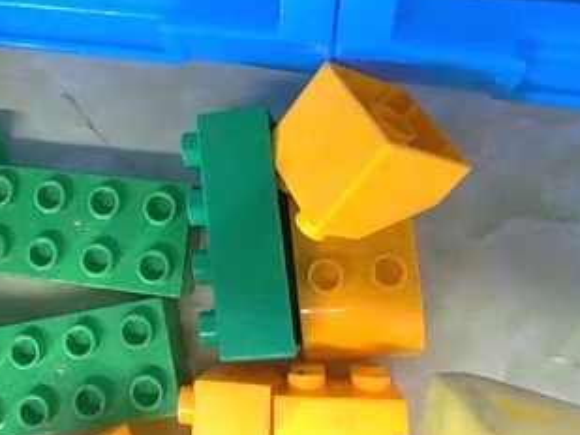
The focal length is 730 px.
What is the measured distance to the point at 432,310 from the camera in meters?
0.22

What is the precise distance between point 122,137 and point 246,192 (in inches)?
2.22

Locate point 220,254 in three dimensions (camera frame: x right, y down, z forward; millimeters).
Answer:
(-18, 9, 188)

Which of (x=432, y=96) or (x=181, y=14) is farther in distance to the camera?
(x=432, y=96)

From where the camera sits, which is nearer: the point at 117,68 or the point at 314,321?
the point at 314,321

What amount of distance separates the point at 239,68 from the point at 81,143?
5.5 cm

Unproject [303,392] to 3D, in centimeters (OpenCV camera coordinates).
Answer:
(0.3, 4.3, 18.8)

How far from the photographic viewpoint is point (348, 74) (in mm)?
182

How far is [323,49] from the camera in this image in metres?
0.17

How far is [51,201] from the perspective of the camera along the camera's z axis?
0.20 metres

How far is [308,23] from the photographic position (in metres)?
0.16

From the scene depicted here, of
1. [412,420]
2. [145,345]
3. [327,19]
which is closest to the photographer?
[327,19]

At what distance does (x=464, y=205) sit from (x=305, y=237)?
5.1cm

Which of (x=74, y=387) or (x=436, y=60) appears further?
(x=74, y=387)

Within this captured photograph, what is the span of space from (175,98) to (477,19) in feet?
0.32

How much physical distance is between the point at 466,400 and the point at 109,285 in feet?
0.44

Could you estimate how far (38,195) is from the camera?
0.654 ft

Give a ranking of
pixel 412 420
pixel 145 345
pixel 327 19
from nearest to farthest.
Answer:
pixel 327 19, pixel 145 345, pixel 412 420

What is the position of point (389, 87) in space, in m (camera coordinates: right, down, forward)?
(0.026, -0.035, 0.195)

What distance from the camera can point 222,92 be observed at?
0.729 ft

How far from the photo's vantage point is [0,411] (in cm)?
19.9

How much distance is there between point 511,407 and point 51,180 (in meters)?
0.15

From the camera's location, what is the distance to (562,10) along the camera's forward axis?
16.3 centimetres
